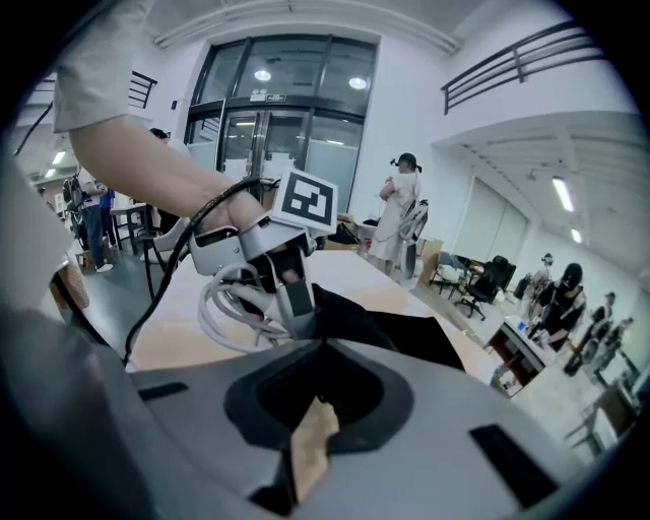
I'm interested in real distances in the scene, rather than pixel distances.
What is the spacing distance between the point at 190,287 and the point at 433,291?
318.8cm

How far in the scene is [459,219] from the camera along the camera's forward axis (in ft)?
8.139

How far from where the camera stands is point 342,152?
2281mm

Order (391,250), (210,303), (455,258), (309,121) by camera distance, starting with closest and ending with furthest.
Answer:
(210,303) < (391,250) < (309,121) < (455,258)

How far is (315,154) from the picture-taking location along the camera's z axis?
2.283 metres

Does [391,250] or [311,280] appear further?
[391,250]

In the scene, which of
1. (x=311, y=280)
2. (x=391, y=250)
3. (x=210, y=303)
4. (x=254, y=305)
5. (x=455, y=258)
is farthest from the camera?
(x=455, y=258)

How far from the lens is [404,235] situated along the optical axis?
4.866ft

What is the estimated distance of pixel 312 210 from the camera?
0.145 m

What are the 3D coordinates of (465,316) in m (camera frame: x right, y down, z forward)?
(2.326, 0.896, 1.963)

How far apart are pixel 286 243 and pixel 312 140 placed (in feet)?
9.486

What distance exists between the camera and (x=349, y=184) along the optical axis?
2498 mm

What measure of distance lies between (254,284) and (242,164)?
3070 mm

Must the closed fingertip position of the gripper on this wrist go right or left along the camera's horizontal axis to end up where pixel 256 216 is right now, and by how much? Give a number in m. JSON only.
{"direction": "left", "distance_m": 0.061}

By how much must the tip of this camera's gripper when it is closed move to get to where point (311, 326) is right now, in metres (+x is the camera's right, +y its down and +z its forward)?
(-0.008, 0.010, 0.038)

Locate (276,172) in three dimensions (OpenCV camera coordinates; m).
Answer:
(-0.855, -1.562, 2.347)

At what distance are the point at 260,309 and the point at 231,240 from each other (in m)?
0.078

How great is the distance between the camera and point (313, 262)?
0.559m

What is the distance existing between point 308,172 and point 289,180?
271.3 cm

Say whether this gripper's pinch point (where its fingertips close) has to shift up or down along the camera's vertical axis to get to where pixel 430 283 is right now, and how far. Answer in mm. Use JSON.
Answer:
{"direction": "down", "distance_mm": 383}

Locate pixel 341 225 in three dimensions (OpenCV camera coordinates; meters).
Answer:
(0.209, -0.504, 2.057)

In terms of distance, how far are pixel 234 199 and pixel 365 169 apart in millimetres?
2591

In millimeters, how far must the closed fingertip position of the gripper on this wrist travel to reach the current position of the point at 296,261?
72

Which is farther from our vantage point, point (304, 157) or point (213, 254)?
point (304, 157)

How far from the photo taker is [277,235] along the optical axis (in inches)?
5.14

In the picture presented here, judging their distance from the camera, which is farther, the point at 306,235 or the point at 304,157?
the point at 304,157

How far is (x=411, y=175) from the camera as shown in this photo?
1.343 m
